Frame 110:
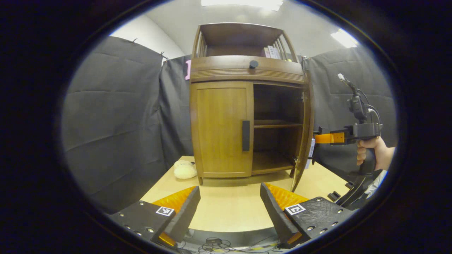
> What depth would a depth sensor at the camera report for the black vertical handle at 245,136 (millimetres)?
432
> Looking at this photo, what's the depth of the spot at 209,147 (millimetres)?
443
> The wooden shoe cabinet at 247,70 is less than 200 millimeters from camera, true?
No
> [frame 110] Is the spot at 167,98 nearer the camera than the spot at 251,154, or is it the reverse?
spot at 251,154
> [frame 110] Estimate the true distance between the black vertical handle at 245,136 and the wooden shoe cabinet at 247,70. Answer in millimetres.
294
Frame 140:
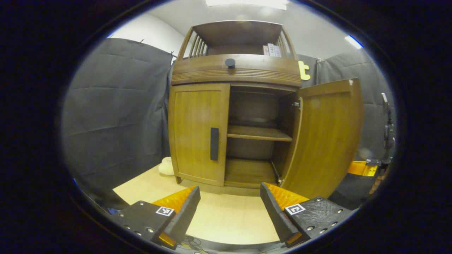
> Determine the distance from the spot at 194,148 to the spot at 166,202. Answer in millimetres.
356
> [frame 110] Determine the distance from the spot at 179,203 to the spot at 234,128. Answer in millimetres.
364
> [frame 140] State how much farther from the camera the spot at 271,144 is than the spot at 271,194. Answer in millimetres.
591
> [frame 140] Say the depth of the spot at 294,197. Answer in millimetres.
77
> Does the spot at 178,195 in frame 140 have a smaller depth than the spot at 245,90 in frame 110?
Yes
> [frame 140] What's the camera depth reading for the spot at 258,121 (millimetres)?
666
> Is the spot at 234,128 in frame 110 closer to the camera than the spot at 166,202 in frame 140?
No
